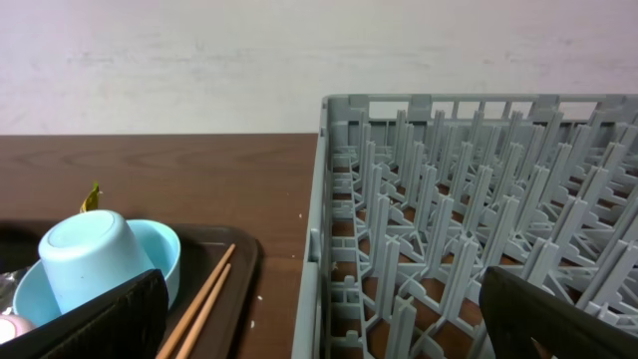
Operator: If the light-blue cup swapped spots with whatever lies at the centre of the frame, would the light-blue cup head left or right?
Robot: Right
Operator: Would the light-blue cup mostly fit inside a crop of the image's right half?
Robot: No
Operator: If I poke the shallow light-blue dish at column 34, row 299 on its right side, will it slide toward the centre of the photo?
Robot: No
